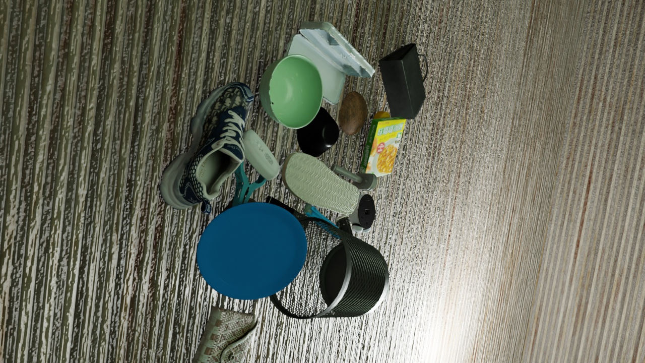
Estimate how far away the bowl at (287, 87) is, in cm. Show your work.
Edge pixels: (295, 54), (295, 129)
Real size ≈ 15.7 cm
Apparent size = 129 - 54 = 75 px
Focal length ≈ 460 px
Depth = focal length · real size / apparent size = 460 · 15.7 / 75 = 96.3 cm
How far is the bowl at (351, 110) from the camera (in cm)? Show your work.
Edge pixels: (358, 92), (347, 135)
Real size ≈ 11.2 cm
Apparent size = √((358 - 347)² + (135 - 92)²) = 44 px
Depth = focal length · real size / apparent size = 460 · 11.2 / 44 = 117.1 cm
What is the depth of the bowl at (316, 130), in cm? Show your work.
Edge pixels: (301, 151), (334, 119)
Real size ≈ 10.7 cm
Apparent size = √((334 - 301)² + (151 - 119)²) = 46 px
Depth = focal length · real size / apparent size = 460 · 10.7 / 46 = 107.0 cm
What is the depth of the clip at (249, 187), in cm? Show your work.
Edge pixels: (260, 175), (235, 206)
Real size ≈ 8.3 cm
Apparent size = √((260 - 235)² + (206 - 175)²) = 40 px
Depth = focal length · real size / apparent size = 460 · 8.3 / 40 = 95.5 cm
